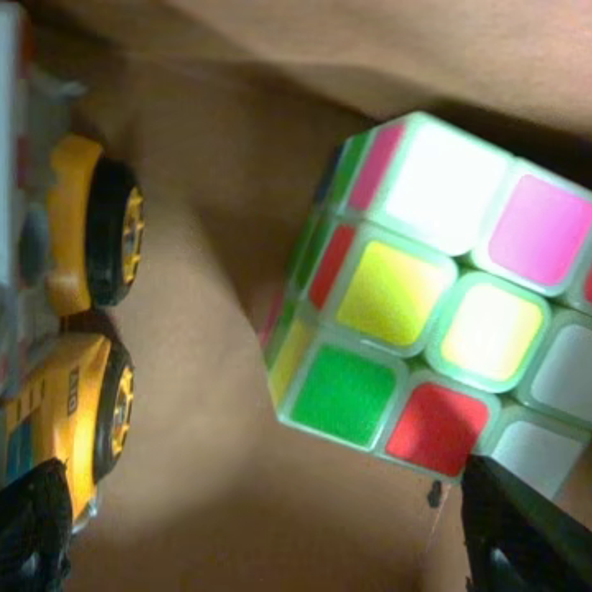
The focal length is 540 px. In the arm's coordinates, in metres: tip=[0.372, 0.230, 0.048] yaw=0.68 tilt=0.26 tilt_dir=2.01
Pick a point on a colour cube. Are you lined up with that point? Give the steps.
Colour cube: pixel (482, 282)
Where the gripper would land: (237, 382)
Error right in the picture ≈ 0.040 m
Error up in the picture ≈ 0.037 m
Picture right, in the arm's axes = (cos(yaw), sin(yaw)) = (cos(0.68), sin(0.68)) = (0.778, 0.629)
Picture up, in the arm's axes = (-sin(yaw), cos(yaw)) = (-0.629, 0.778)
Move = error right × picture right + error up × picture up = 0.040 × (0.778, 0.629) + 0.037 × (-0.629, 0.778) = (0.008, 0.054) m
New position = tip + move = (0.372, 0.230) + (0.008, 0.054) = (0.380, 0.284) m
Distance to move = √(0.008² + 0.054²) = 0.055 m
Lined up (within 0.02 m)? 0.055 ≥ 0.02, so no
